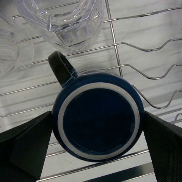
pixel (x=54, y=6) distance from the wavy tines located at (x=154, y=78): 0.183 m
pixel (x=145, y=51) → pixel (x=73, y=74) length: 0.149 m
sensor-to-wavy tines located at (x=154, y=78) distance: 0.237 m
depth of pixel (x=145, y=51): 0.228 m
3D dist pixel (x=123, y=48) to pixel (x=75, y=131): 0.154 m
